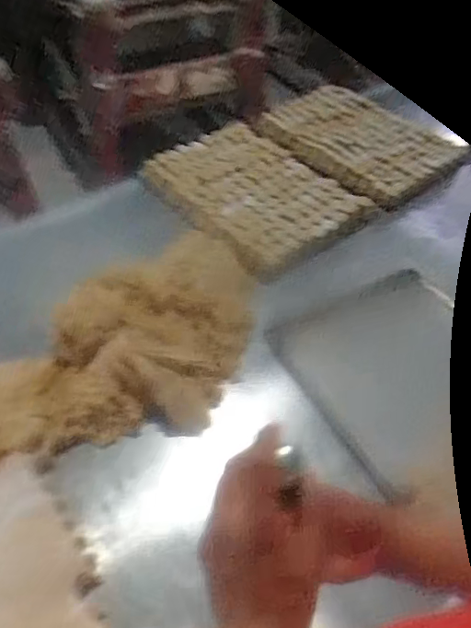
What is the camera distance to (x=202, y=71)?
2.586m

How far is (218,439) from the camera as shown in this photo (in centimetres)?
82.5

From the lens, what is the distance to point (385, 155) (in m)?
1.323

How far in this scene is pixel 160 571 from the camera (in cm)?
68.7

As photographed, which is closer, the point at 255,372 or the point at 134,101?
the point at 255,372

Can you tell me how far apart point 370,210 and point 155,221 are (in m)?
0.463

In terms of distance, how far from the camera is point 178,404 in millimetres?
821

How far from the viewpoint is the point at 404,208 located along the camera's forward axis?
1201 mm

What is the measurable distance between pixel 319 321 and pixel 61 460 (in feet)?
1.608

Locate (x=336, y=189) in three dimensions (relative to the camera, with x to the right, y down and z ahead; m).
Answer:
(0.226, -0.280, 1.212)

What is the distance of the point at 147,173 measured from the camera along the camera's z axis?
46.12 inches

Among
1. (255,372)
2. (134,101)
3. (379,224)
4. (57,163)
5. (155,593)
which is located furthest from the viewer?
(134,101)

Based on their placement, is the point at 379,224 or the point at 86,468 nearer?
the point at 86,468

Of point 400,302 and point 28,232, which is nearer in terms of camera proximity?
point 400,302

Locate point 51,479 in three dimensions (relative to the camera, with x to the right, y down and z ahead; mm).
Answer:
(-251, 226, 736)

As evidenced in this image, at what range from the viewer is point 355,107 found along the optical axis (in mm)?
1465

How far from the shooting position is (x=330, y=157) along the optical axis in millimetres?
1321

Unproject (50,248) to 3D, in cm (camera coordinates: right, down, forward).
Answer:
(-42.9, -15.2, 124.5)

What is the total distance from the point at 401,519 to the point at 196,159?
3.101 ft

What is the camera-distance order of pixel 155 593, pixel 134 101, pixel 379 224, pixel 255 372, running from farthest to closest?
1. pixel 134 101
2. pixel 379 224
3. pixel 255 372
4. pixel 155 593

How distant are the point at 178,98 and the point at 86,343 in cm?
211.5

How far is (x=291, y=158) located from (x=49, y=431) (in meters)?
0.857

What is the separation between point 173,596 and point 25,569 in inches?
7.20
